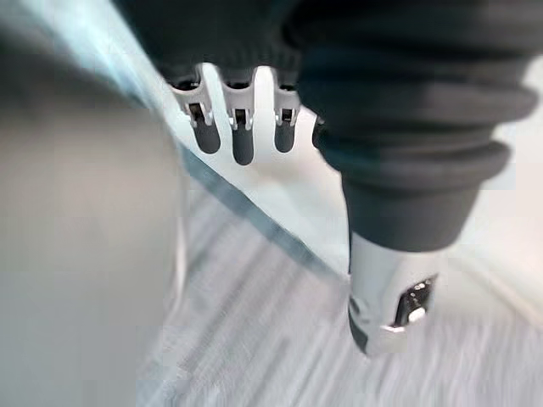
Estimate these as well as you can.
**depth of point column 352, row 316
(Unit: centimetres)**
14 centimetres

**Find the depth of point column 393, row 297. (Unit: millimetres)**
118 millimetres

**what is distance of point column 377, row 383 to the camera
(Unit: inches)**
32 inches

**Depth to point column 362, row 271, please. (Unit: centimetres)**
12 centimetres

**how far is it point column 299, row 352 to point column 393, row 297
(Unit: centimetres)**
67 centimetres

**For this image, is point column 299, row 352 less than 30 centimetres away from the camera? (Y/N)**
N

